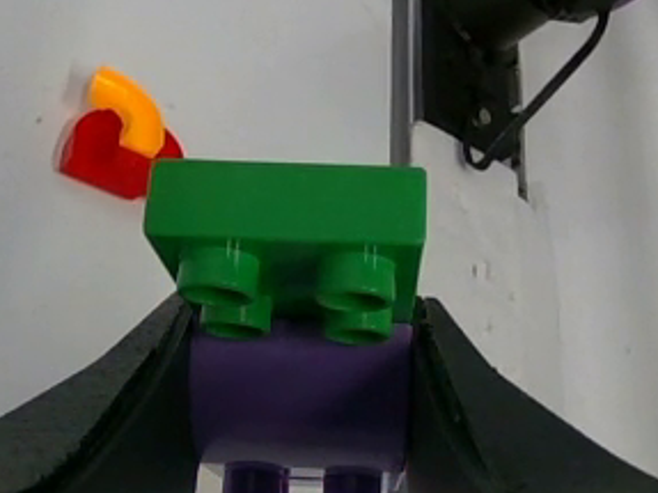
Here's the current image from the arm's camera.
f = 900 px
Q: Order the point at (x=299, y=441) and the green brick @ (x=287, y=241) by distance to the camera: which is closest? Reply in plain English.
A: In this photo, of the point at (x=299, y=441) and the green brick @ (x=287, y=241), the one closer to the camera is the green brick @ (x=287, y=241).
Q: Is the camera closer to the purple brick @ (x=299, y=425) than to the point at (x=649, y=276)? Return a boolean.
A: true
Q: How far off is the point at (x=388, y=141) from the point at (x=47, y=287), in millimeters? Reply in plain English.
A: The Euclidean distance from the point at (x=47, y=287) to the point at (x=388, y=141) measures 230mm.
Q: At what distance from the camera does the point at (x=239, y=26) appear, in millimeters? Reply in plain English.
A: The estimated depth of the point at (x=239, y=26) from the camera is 470mm.
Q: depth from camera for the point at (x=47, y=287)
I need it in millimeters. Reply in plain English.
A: The scene depth at the point at (x=47, y=287) is 351mm.
